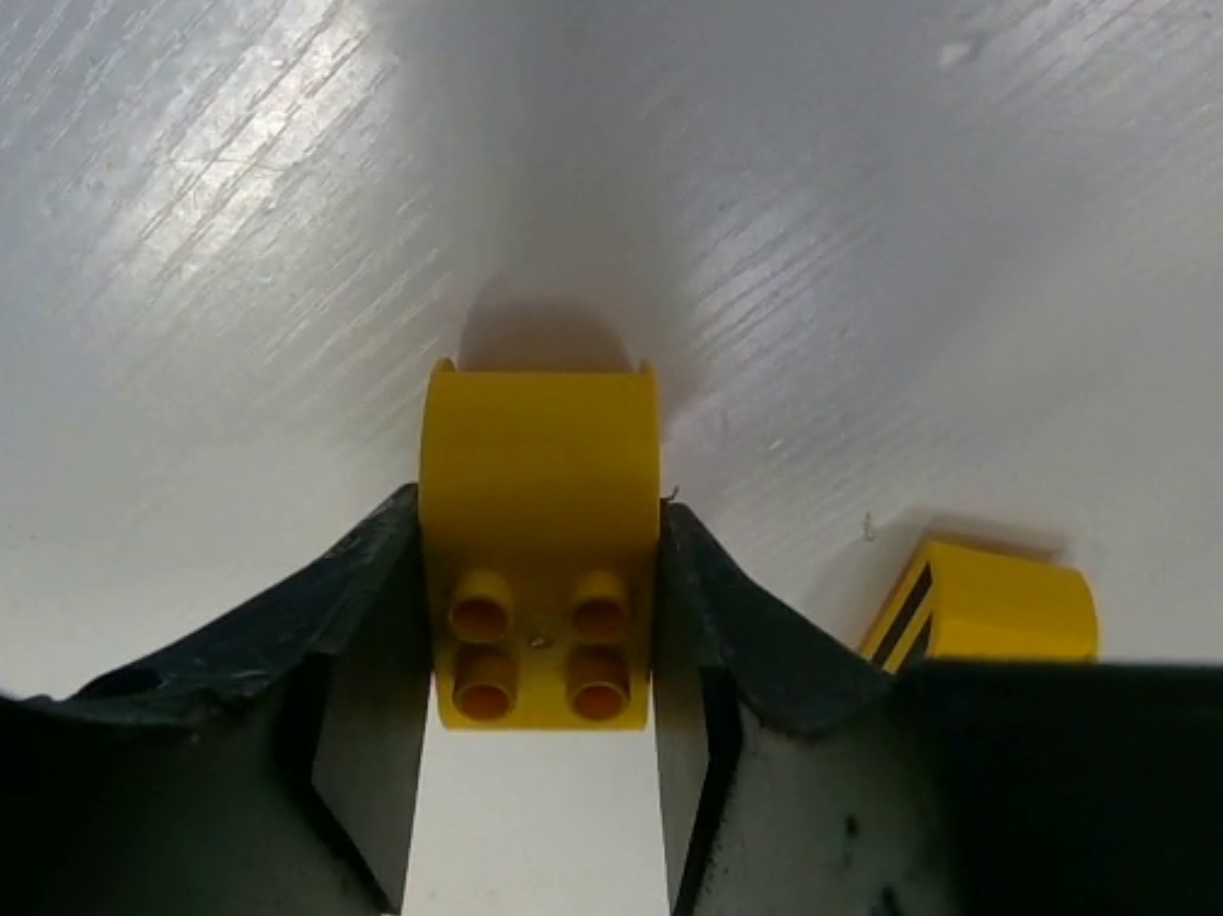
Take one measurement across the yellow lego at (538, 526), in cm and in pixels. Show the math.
Actual size ≈ 5.4 cm
Endpoints: (531, 727), (544, 374)
Apparent size = √((544 - 531)² + (727 - 374)²) = 353 px
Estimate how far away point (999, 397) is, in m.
0.158
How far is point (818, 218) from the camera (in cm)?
14.1
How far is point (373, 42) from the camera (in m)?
0.126
